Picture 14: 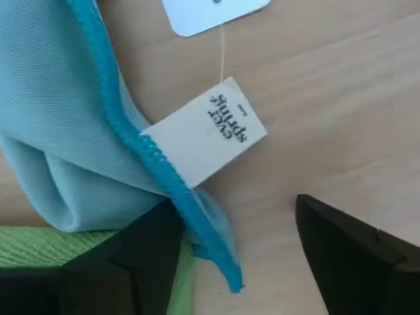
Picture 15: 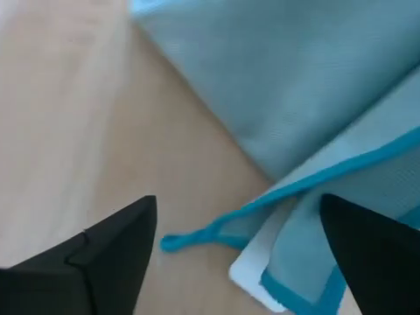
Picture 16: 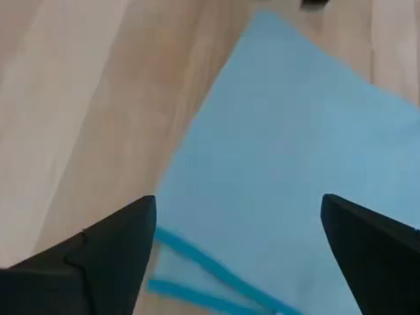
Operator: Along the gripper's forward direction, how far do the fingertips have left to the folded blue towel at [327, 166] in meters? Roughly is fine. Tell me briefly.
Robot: Something like 0.08 m.
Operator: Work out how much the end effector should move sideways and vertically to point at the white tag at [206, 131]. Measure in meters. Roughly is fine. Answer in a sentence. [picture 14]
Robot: Shift 0.01 m to the left and 0.03 m up.
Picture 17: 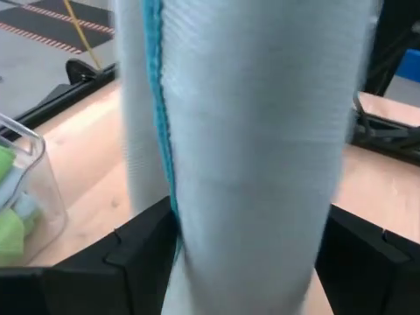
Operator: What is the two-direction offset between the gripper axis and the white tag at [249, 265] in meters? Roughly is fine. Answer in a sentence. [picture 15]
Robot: The offset is 0.01 m to the right and 0.04 m down.
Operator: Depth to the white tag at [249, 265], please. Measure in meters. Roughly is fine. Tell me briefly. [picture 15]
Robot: 0.14 m.
